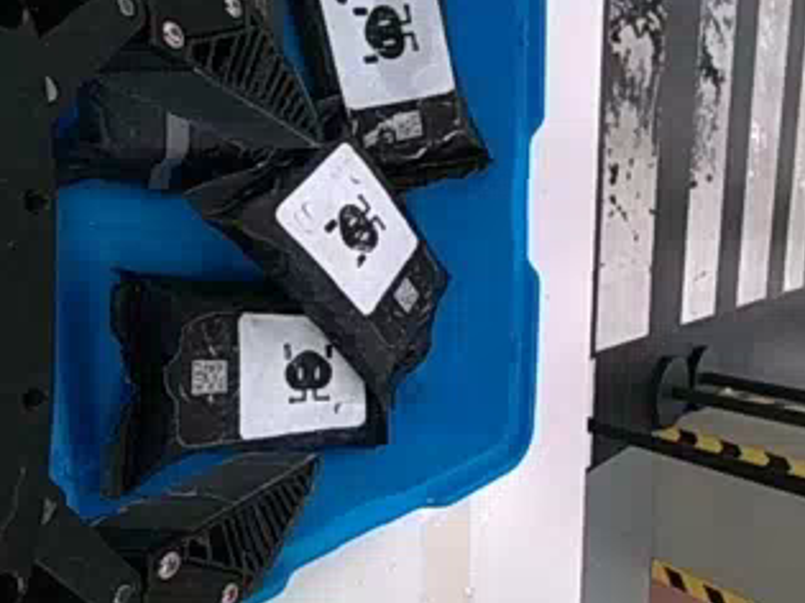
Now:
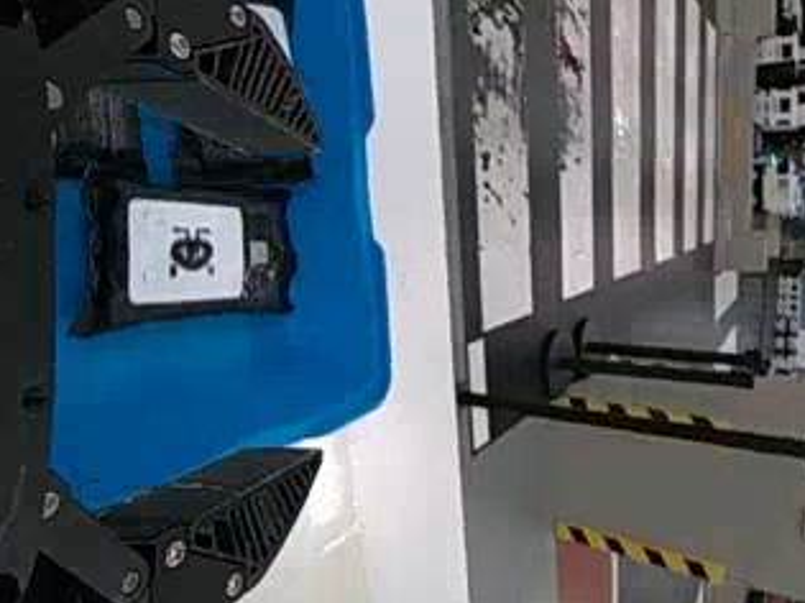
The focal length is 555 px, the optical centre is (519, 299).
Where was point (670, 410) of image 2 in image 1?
[793, 459]
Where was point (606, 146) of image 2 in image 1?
[741, 164]
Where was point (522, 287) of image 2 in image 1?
[640, 308]
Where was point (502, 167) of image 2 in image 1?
[629, 181]
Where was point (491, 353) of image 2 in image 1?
[601, 375]
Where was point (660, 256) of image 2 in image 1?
[788, 286]
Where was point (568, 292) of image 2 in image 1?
[687, 317]
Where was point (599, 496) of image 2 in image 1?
[702, 541]
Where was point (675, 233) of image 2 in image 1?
out of view
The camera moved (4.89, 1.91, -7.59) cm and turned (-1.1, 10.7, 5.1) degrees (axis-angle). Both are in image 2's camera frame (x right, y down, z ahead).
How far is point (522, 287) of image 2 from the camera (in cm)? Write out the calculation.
Match in image 1: (640, 308)
Lens distortion: small
Without the rotation = (640, 308) rotated by (1.1, -10.7, -5.1) degrees = (534, 291)
Disparity in x = 534 - 522 = 12 px
Pixels from centre = 534 - 519 = 15 px
Depth = (focal length · move right - pixels from centre · move ahead) / disparity = (555 · 4.89 - 15 · (-7.59)) / 12 = (2713.95 - (-113.85)) / 12 = 2827.8 / 12 = 235.7 cm
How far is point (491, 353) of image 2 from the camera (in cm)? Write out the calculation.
Match in image 1: (601, 375)
Lens distortion: small
Without the rotation = (601, 375) rotated by (1.1, -10.7, -5.1) degrees = (503, 360)
Disparity in x = 503 - 491 = 12 px
Pixels from centre = 503 - 519 = -16 px
Depth = (focal length · move right - pixels from centre · move ahead) / disparity = (555 · 4.89 - (-16) · (-7.59)) / 12 = (2713.95 - 121.44) / 12 = 2592.51 / 12 = 216.0 cm
